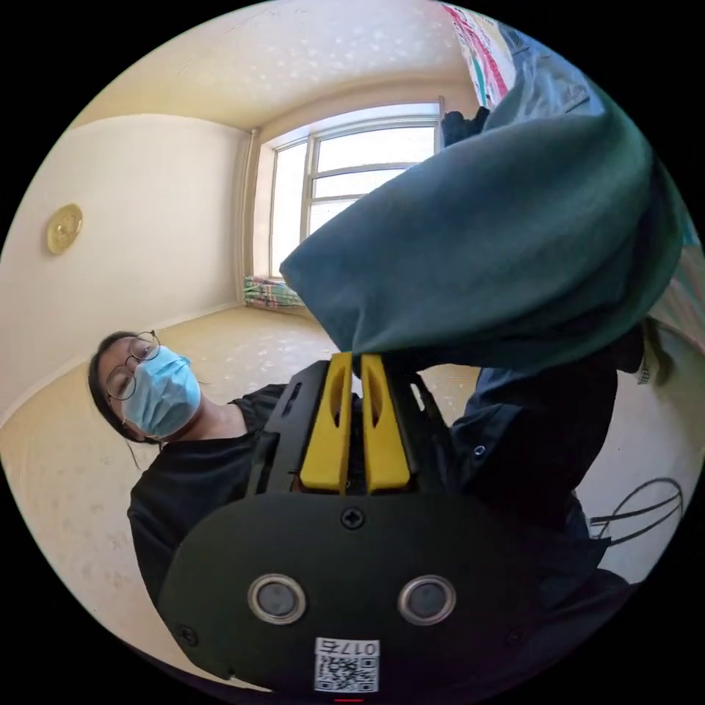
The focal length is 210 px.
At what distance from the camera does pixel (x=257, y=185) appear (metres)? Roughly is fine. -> About 1.6 metres
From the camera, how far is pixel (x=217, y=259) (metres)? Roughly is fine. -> About 1.9 metres
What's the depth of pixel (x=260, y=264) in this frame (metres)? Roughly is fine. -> About 2.2 metres
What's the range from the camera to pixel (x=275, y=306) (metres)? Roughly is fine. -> About 2.0 metres
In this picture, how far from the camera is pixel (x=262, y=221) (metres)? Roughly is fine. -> About 1.9 metres
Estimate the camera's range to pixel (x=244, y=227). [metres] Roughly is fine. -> About 1.9 metres
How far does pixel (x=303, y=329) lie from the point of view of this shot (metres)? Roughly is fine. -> About 1.7 metres
